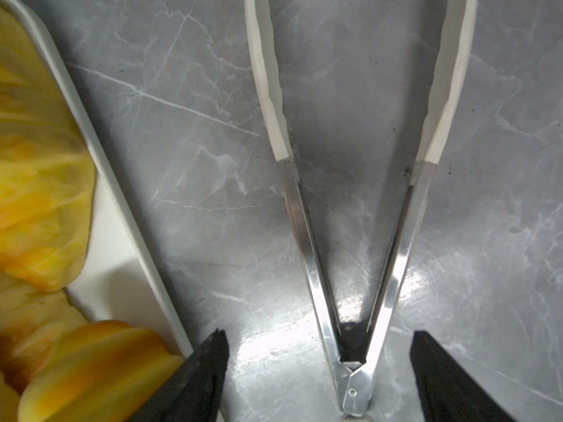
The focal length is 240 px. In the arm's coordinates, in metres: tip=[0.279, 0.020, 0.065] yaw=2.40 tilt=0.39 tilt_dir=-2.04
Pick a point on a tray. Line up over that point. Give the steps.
Tray: at (117, 290)
Spot straight below the gripper: (322, 296)
Offset right in the image ≈ -0.133 m
Offset up in the image ≈ -0.005 m (measured in the arm's xy plane; from this camera angle, the point appears above the landing spot)
Image right, in the arm's axes = (cos(yaw), sin(yaw)) = (cos(2.40), sin(2.40)) = (-0.737, 0.675)
Image up, in the arm's axes = (-sin(yaw), cos(yaw)) = (-0.675, -0.737)
Move = offset right * image right + offset up * image up = -0.133 * (-0.737, 0.675) + (-0.005) * (-0.675, -0.737) = (0.101, -0.086) m
Target = tip + move = (0.279, 0.020) + (0.101, -0.086) = (0.380, -0.066) m
Distance to move = sqrt(0.101^2 + (-0.086)^2) = 0.133 m
Lined up before moving (within 0.02 m)? 0.133 >= 0.02, so no
